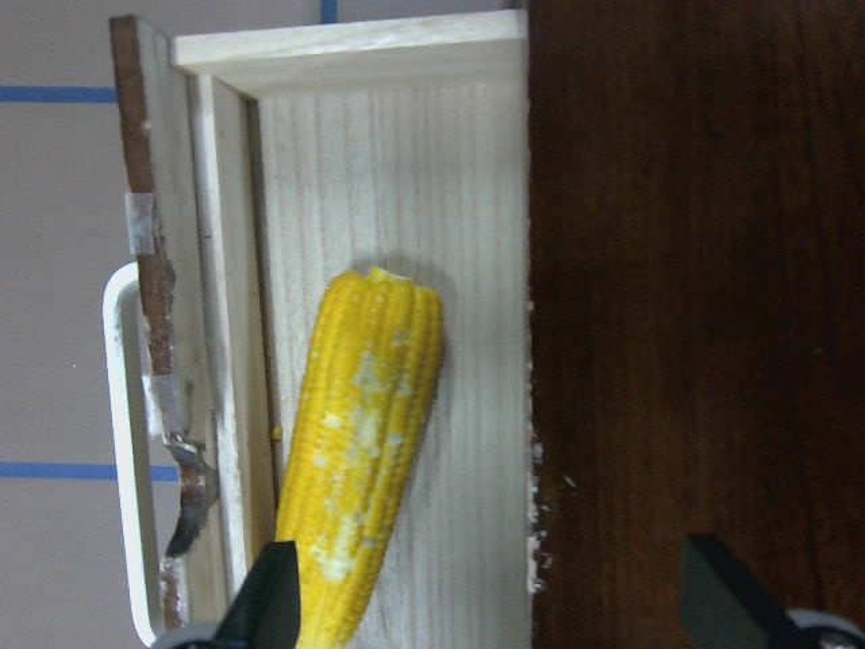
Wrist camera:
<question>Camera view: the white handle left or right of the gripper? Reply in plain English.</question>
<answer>Left.</answer>
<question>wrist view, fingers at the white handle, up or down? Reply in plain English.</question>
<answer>Up.</answer>
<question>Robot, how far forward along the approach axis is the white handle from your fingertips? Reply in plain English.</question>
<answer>9.5 cm more.</answer>
